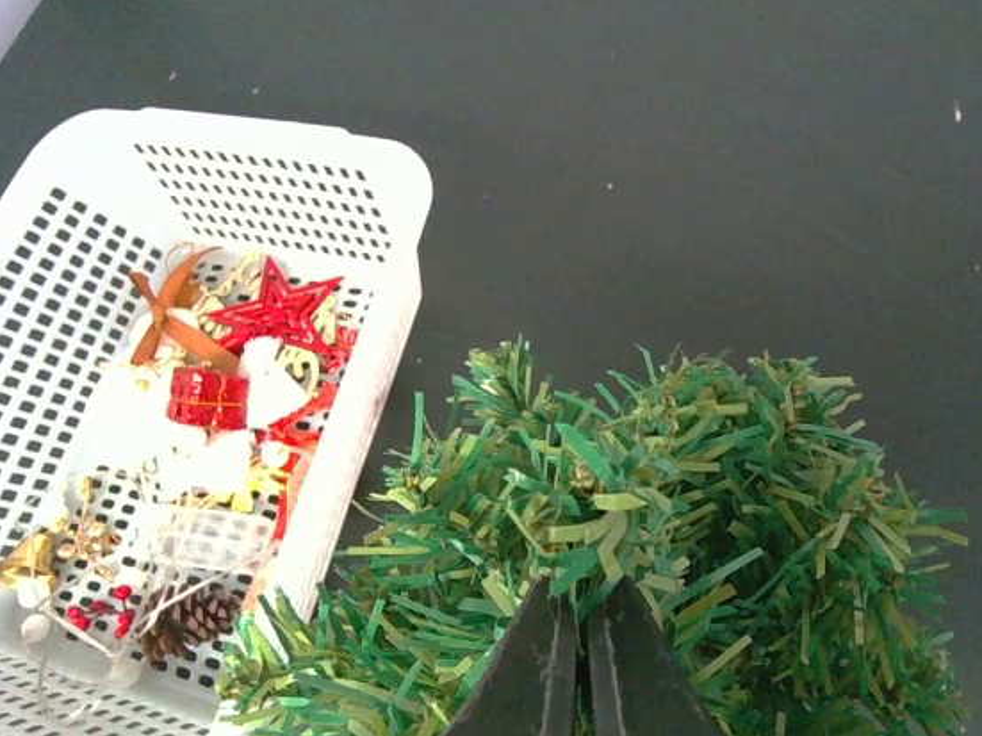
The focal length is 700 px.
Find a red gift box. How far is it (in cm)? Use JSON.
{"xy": [209, 398], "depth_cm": 41.0}
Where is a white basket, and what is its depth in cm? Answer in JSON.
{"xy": [118, 188], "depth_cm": 45.7}
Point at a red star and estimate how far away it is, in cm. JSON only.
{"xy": [280, 314], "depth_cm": 45.7}
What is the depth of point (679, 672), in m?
0.064
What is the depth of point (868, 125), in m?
0.454
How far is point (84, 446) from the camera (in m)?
0.450
